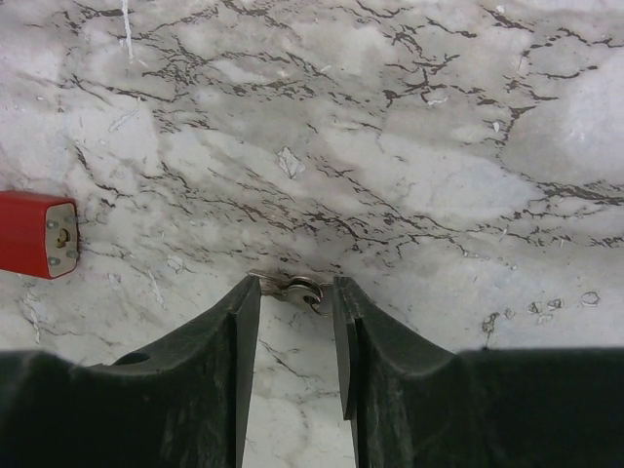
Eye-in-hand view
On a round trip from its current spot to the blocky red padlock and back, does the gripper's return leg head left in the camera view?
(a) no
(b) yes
a
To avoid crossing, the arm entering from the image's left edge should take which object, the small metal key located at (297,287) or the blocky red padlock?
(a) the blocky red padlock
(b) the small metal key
a
